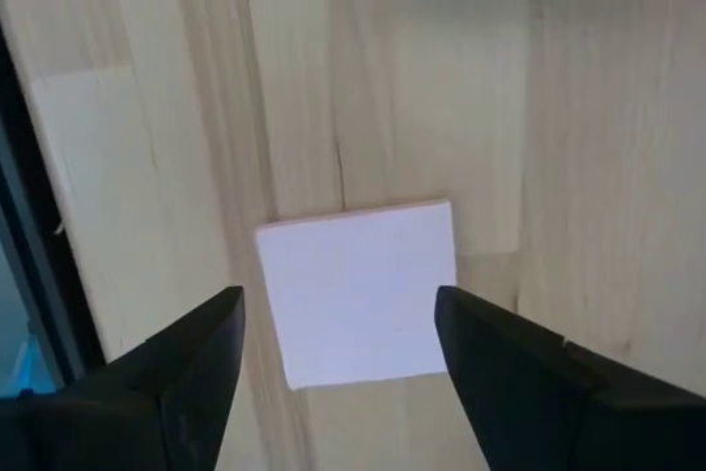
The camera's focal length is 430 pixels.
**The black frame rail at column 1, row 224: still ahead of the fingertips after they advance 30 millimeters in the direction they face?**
yes

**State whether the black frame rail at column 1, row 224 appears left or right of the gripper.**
left

